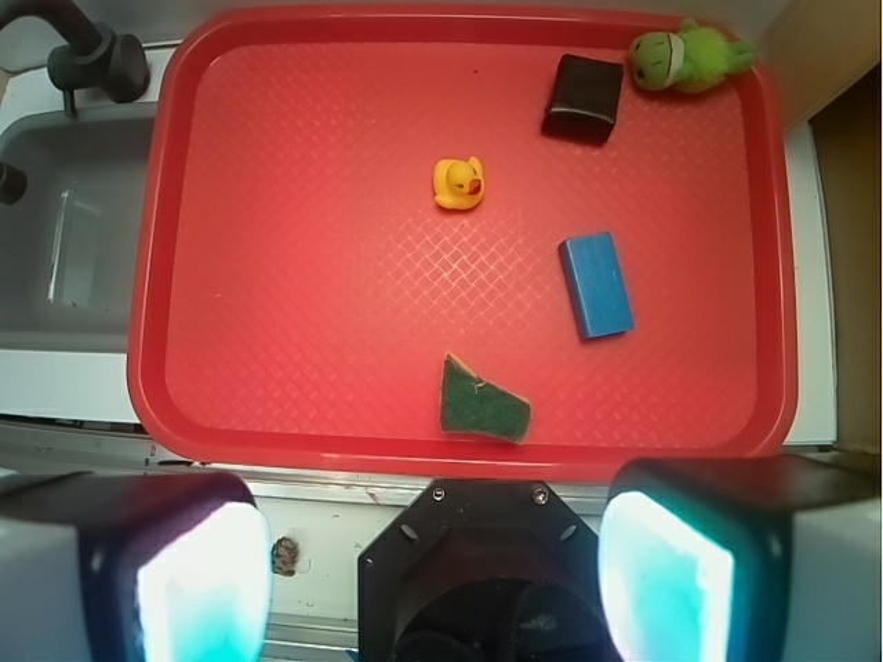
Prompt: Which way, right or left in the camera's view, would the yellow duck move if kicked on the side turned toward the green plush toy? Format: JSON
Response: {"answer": "left"}

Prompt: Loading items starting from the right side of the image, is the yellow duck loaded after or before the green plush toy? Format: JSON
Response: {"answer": "after"}

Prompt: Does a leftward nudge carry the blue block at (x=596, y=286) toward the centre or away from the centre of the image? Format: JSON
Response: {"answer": "toward the centre"}

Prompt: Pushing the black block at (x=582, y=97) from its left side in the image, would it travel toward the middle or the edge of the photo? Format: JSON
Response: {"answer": "the edge"}

